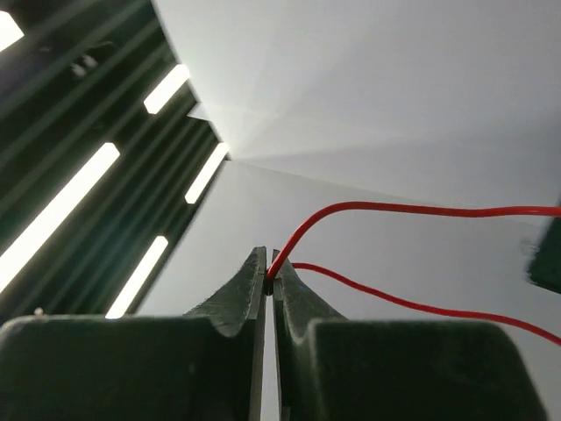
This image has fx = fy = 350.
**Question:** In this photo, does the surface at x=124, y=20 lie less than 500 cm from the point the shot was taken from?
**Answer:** Yes.

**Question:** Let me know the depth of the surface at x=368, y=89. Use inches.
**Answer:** 24 in.

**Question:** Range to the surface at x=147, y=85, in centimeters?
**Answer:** 230 cm.

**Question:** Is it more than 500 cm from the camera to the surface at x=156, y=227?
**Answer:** No.

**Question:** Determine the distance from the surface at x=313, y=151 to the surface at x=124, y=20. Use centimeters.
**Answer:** 199 cm.

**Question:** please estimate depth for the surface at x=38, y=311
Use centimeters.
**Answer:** 168 cm.

